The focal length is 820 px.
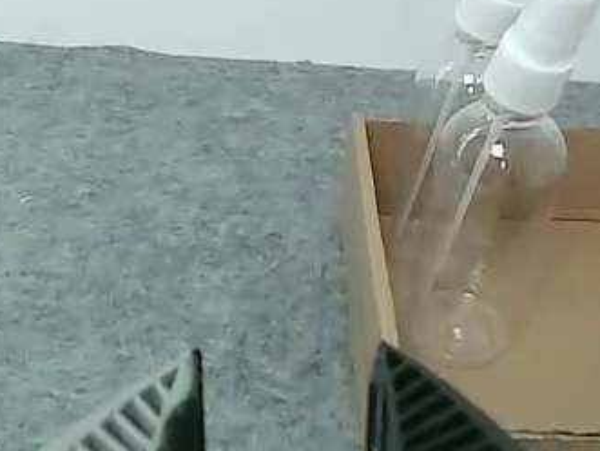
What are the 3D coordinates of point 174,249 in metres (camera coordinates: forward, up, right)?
(0.313, -0.009, -0.048)

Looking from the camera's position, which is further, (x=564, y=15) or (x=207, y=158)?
(x=207, y=158)

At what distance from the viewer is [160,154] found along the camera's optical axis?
0.36m

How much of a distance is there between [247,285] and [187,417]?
0.19 meters

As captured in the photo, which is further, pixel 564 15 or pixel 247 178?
pixel 247 178

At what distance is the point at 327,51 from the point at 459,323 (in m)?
0.22

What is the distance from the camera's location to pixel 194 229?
1.054 ft

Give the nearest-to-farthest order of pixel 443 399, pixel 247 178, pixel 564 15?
1. pixel 443 399
2. pixel 564 15
3. pixel 247 178

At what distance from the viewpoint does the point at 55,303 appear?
0.29m

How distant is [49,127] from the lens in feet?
1.20

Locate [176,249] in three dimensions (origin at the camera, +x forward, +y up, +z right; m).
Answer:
(0.313, -0.009, -0.047)

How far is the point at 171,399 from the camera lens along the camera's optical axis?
4.53 inches

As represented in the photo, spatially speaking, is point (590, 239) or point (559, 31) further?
point (590, 239)

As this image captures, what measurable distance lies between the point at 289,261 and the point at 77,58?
17.3cm

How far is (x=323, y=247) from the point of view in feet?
1.05

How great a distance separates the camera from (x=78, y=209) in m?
0.33

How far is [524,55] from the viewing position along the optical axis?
0.24m

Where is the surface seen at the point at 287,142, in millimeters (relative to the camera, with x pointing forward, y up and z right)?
(367, 37, -6)

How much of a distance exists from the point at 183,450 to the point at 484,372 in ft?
0.67

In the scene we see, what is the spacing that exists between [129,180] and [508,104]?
16.6cm

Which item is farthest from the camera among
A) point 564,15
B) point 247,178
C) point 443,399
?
point 247,178

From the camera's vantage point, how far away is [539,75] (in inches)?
9.32
